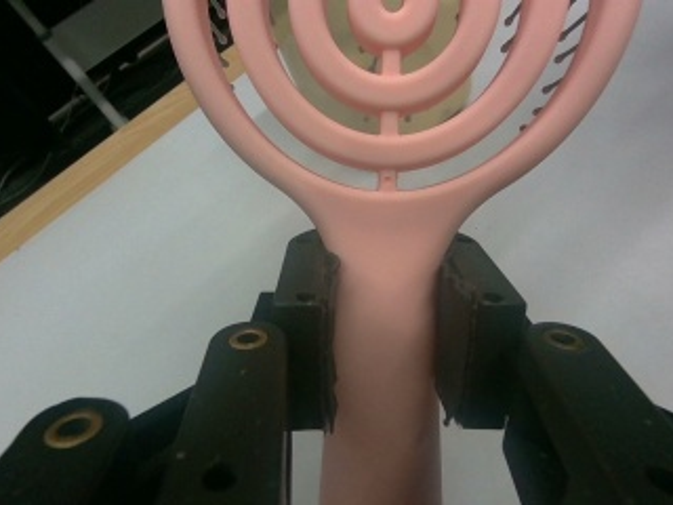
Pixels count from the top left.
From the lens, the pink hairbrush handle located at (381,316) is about 0.080 m away.
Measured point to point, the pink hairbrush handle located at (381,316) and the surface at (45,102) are 1.661 m apart.
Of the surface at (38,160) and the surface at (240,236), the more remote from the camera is the surface at (38,160).
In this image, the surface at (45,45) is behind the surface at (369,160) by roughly 1.257 m.
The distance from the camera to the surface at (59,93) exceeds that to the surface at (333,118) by 1.339 m.
